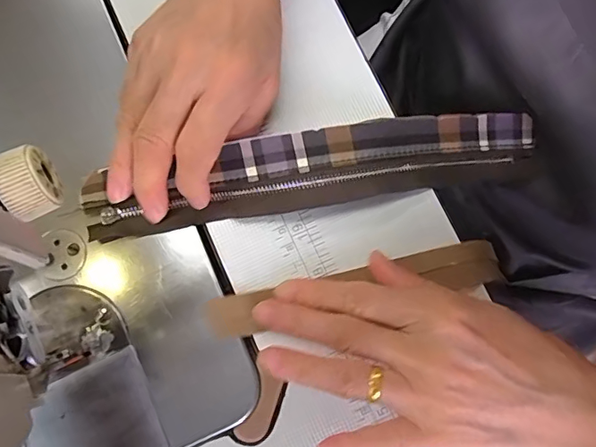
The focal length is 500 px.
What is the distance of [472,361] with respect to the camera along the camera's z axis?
210 mm

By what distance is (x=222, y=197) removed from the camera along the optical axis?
26.1 cm

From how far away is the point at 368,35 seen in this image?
1.680ft

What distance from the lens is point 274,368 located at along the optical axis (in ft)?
0.770

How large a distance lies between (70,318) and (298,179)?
0.136 m

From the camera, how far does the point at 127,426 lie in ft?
0.809

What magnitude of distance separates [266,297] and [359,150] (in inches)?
3.52

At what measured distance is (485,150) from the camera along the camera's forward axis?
28.5 centimetres

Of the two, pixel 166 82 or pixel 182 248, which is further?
pixel 182 248

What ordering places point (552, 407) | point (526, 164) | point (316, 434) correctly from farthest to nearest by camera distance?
point (526, 164) > point (316, 434) > point (552, 407)

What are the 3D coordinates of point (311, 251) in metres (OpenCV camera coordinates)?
(0.007, 0.015, 0.264)

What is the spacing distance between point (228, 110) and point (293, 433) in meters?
0.159

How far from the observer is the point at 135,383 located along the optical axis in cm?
25.0

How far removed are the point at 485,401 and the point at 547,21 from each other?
0.536 feet

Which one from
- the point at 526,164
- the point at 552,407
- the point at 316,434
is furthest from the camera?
the point at 526,164

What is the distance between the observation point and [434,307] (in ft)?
0.711

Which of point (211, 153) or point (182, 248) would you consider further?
point (182, 248)

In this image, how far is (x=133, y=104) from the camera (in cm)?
24.0

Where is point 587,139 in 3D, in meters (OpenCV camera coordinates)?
(0.128, -0.037, 0.221)

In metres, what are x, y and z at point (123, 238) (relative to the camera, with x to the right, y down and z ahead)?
(-0.091, 0.008, 0.261)

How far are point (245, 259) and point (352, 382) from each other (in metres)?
0.084

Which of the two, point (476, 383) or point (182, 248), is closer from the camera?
point (476, 383)

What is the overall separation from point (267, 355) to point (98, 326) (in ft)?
0.291
